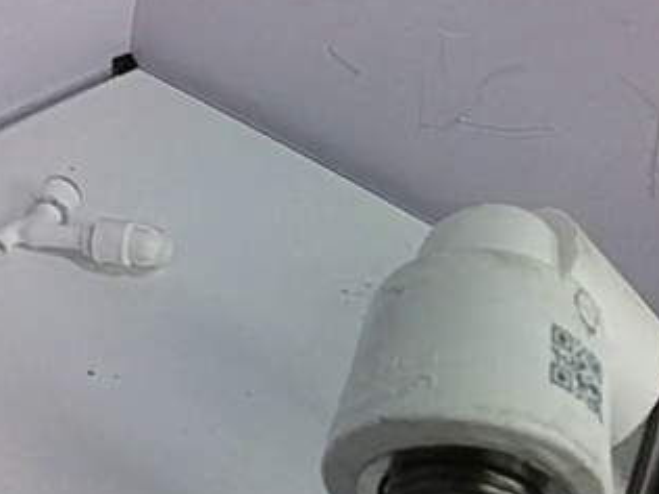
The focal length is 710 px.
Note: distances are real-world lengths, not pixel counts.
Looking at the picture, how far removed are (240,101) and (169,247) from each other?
307 millimetres

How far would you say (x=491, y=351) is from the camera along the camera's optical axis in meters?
0.079

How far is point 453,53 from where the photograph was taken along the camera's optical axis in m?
0.677

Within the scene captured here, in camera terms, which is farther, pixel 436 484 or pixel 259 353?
pixel 259 353

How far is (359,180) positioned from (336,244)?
5.74 inches

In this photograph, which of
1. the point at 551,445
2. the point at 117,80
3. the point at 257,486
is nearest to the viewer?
the point at 551,445

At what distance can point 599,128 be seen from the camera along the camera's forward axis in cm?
63.1

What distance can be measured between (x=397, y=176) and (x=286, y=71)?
17.3cm

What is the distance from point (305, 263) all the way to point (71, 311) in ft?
0.706

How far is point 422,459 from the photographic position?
7.7 cm

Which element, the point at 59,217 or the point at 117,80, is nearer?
the point at 59,217

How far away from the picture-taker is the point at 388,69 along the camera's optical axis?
0.723m

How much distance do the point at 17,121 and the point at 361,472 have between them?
0.765m

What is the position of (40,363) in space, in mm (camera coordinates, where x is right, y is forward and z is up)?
(-217, 497, -83)

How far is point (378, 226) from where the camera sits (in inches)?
28.27

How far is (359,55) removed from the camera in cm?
73.2

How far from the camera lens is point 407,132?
741 millimetres

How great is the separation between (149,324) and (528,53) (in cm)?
41.9

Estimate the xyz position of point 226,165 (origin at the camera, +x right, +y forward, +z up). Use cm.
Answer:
(-10.8, 73.6, 8.5)

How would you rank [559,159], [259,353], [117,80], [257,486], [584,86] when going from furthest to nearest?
1. [117,80]
2. [559,159]
3. [584,86]
4. [259,353]
5. [257,486]

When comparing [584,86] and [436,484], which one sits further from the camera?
[584,86]

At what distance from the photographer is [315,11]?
73.6 cm

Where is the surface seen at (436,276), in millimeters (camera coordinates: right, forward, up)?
(14, 92, -4)
